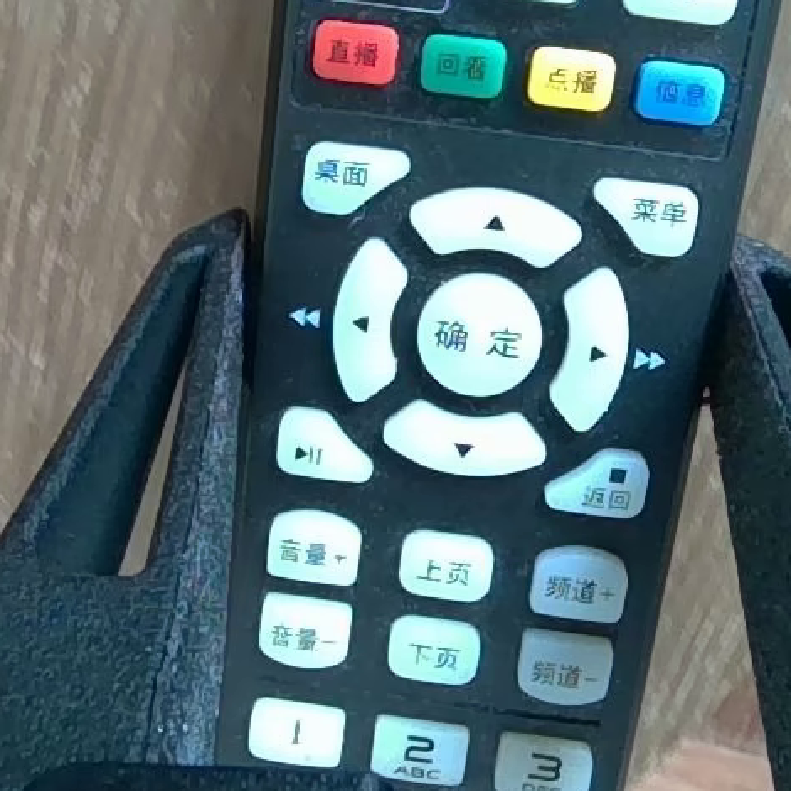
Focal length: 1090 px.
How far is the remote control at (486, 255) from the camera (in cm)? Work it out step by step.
Real span ≈ 4.6 cm
Endpoints: (259, 233), (723, 279)
Span in pixels = √((723 - 259)² + (279 - 233)²) = 466 px
Distance from the camera = focal length × real span / span in pixels = 1090 × 4.6 / 466 = 10.8 cm
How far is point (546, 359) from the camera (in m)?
0.110
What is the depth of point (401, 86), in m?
0.105
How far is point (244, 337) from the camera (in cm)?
11.5
